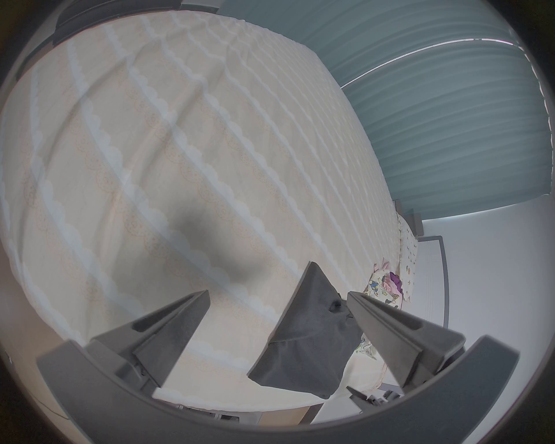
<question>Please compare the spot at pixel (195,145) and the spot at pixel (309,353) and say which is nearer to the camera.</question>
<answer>The spot at pixel (195,145) is closest.</answer>
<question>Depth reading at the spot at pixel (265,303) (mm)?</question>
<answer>Around 180 millimetres.</answer>
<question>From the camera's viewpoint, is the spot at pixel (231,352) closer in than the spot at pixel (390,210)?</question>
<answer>Yes</answer>
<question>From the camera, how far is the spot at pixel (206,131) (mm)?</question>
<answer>Around 158 millimetres.</answer>
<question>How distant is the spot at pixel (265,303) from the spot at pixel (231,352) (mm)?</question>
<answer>Approximately 74 millimetres.</answer>
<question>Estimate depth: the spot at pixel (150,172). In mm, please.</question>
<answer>Around 115 millimetres.</answer>
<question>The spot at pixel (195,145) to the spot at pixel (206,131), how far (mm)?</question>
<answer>approx 27 millimetres</answer>
